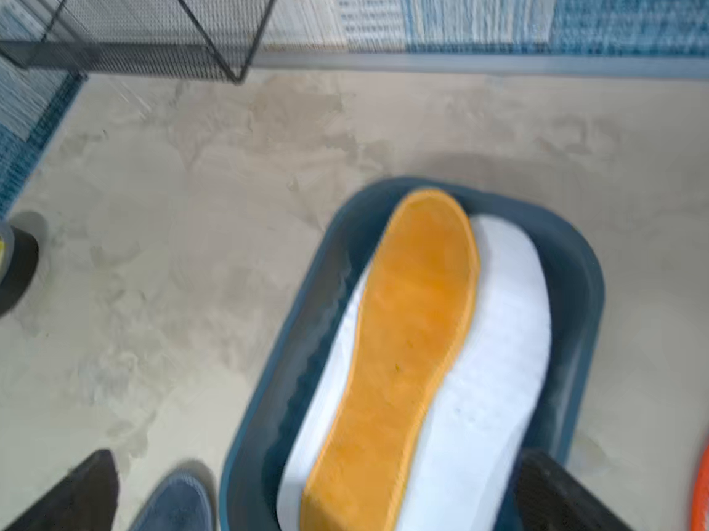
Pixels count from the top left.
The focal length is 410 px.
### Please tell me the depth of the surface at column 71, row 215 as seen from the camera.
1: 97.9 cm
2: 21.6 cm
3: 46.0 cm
3

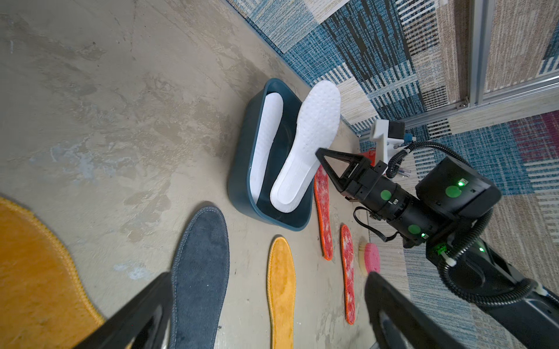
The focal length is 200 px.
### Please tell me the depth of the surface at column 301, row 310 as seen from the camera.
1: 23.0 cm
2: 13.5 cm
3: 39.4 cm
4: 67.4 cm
3

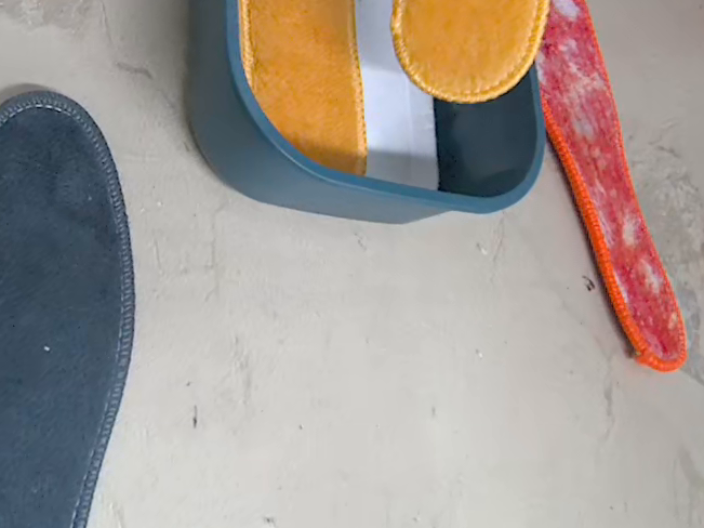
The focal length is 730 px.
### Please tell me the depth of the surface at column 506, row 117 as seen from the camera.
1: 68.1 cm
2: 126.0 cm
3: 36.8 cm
3

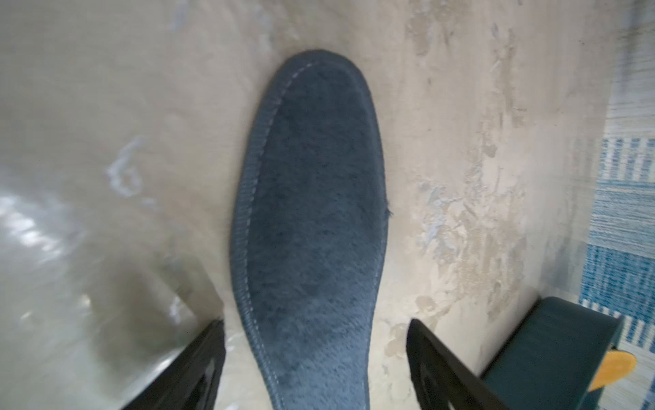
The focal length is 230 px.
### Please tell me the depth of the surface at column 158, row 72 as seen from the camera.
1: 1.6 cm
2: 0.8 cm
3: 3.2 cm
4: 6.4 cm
4

